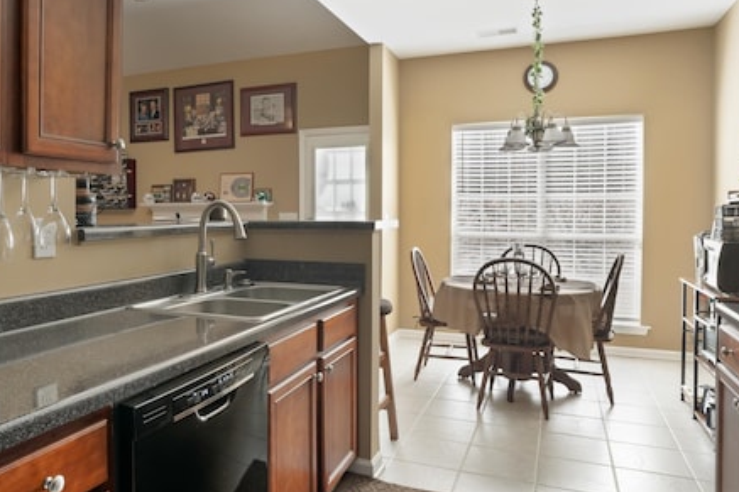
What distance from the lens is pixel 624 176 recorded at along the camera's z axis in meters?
5.15

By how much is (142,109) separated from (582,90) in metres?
4.44

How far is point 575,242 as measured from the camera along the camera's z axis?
17.4 ft

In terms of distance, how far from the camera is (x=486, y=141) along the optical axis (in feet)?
17.8

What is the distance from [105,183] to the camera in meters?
5.92

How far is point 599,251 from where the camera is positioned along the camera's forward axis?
17.3 ft

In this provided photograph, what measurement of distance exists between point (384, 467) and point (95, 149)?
2133mm

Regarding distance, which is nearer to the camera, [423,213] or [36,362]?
[36,362]

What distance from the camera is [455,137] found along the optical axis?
5.49m

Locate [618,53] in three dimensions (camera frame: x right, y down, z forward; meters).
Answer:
(2.15, -1.70, 5.02)

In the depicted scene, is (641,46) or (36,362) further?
(641,46)

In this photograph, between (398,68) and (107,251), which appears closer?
(107,251)

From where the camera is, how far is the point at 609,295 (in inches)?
160

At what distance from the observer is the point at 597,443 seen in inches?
131

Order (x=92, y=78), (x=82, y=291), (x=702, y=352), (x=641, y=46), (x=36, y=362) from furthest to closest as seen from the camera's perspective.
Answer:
(x=641, y=46) → (x=702, y=352) → (x=82, y=291) → (x=92, y=78) → (x=36, y=362)

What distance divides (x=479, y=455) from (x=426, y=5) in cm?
308

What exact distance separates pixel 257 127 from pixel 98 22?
12.8 feet

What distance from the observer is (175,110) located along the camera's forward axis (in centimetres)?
567

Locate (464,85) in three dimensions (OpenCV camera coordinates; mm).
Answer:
(899, -1560, 5396)

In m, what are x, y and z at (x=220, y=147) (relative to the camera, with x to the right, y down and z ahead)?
(-1.54, -1.02, 5.53)

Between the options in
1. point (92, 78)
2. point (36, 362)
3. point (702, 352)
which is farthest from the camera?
point (702, 352)

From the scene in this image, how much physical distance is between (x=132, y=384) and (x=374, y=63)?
4291mm

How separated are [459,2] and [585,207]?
225 centimetres
